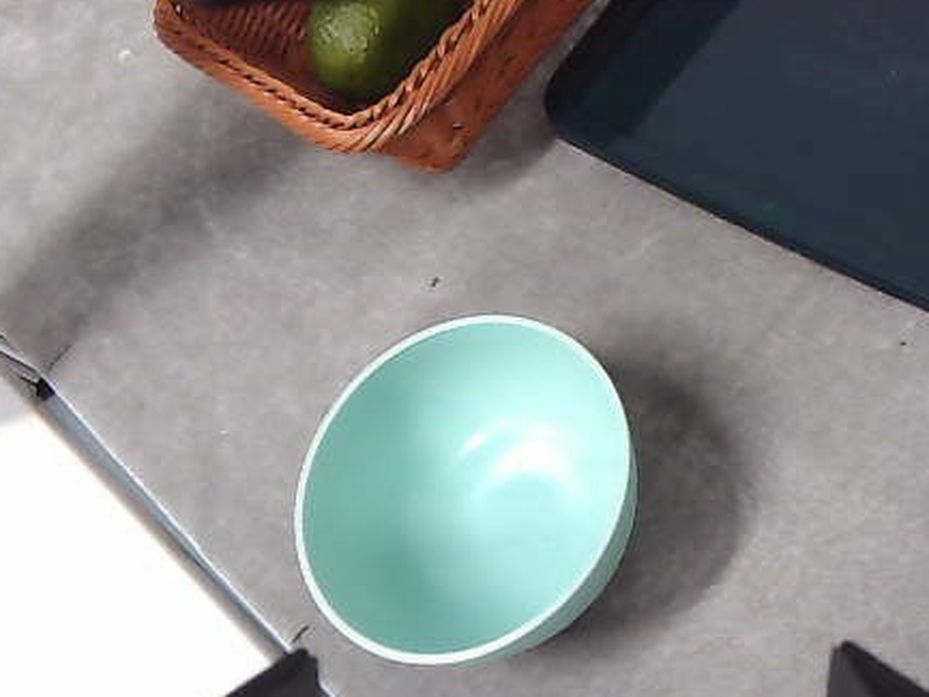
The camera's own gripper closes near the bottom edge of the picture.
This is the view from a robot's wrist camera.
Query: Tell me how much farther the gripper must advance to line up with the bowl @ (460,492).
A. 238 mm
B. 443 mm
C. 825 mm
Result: A
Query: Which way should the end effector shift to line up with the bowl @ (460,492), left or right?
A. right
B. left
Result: B
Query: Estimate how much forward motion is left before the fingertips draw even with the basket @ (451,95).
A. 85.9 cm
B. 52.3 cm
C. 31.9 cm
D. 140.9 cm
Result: C
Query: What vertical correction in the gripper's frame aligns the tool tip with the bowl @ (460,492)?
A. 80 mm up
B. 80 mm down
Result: B
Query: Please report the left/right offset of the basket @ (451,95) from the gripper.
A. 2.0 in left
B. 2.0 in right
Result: A
